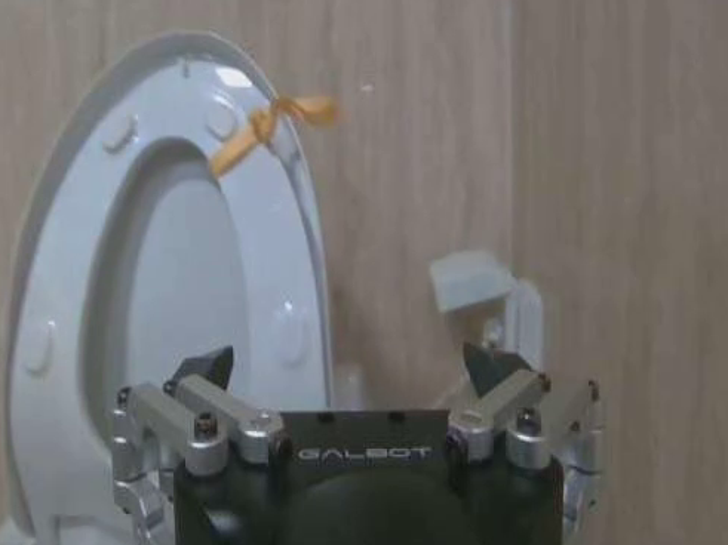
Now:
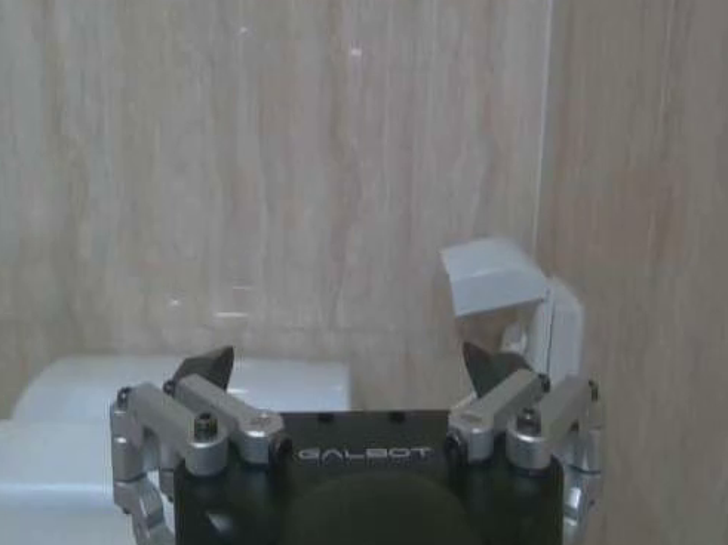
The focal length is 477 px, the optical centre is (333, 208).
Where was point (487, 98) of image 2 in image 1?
[462, 138]
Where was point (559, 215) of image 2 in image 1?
[524, 229]
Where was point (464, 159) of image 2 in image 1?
[446, 188]
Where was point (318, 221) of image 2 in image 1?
[328, 247]
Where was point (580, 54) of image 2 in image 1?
[530, 99]
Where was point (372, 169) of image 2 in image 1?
[371, 202]
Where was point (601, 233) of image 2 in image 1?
[550, 240]
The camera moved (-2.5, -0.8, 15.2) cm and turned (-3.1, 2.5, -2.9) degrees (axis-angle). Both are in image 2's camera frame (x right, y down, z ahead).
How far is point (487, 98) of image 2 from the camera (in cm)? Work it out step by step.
In image 1: (462, 138)
Lens distortion: small, but non-square pixels can throw off triangulation
Depth by eye ~ 66.0 cm
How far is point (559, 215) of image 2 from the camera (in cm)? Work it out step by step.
In image 1: (524, 229)
Lens distortion: small
Without the rotation = (524, 229) rotated by (3.1, -2.5, 2.9) degrees = (499, 212)
Shift in x = 499 - 559 = -60 px
Pixels from centre = 499 - 333 = 166 px
Depth = (focal length * move right - pixels from centre * move ahead) / shift = (477 * (-2.5) - 166 * 15.2) / (-60) = (-1192.5 - 2523.2) / (-60) = -3715.7 / (-60) = 61.9 cm
